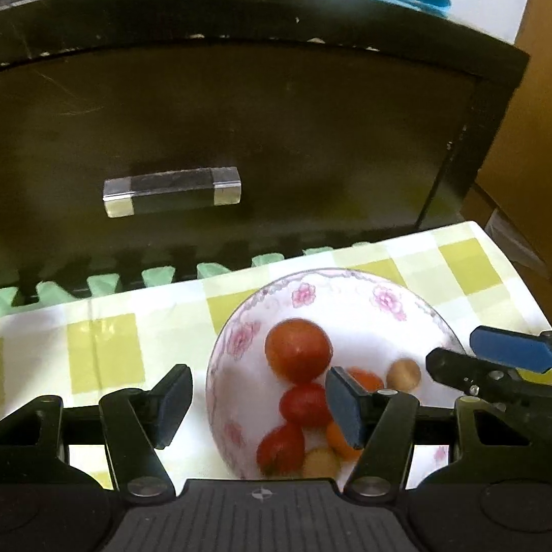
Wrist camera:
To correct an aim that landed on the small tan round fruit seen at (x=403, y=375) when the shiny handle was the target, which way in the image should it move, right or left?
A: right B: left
B

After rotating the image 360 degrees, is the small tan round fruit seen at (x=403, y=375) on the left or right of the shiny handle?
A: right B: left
A

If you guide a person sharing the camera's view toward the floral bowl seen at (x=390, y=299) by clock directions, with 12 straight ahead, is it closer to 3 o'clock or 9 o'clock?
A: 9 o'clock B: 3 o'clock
B

